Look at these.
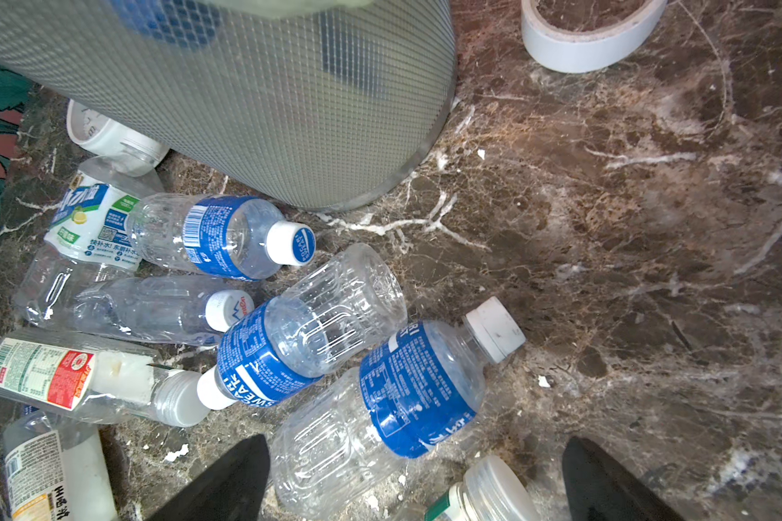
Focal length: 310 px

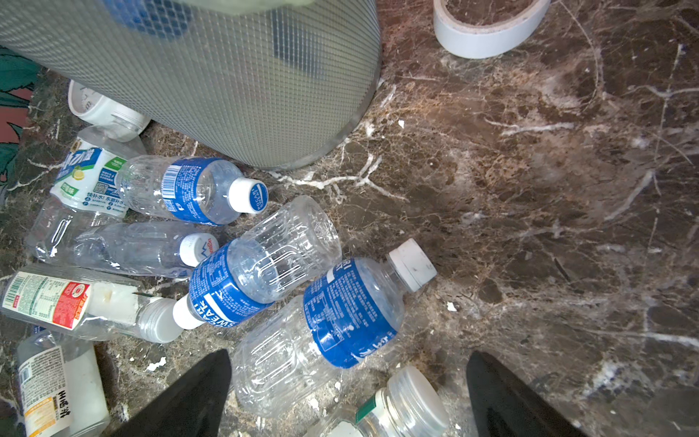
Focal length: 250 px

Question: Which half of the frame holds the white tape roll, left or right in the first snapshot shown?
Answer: right

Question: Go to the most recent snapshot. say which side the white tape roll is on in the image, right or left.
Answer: right

